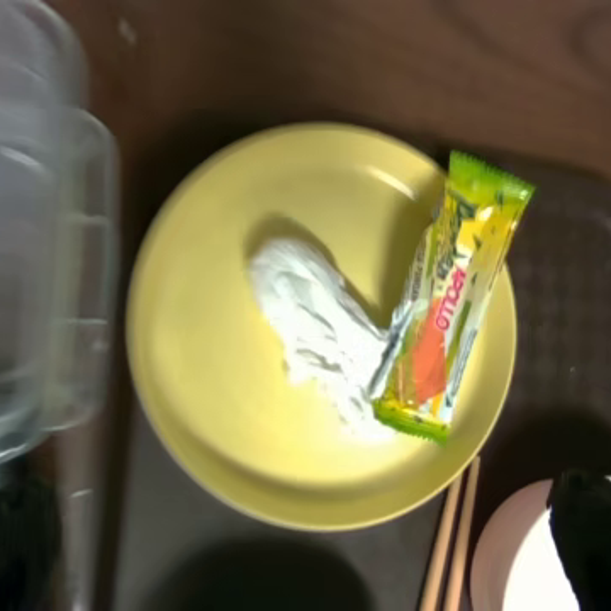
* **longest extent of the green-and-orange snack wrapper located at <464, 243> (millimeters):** 132
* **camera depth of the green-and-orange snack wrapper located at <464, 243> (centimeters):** 26
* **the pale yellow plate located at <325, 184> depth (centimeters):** 27
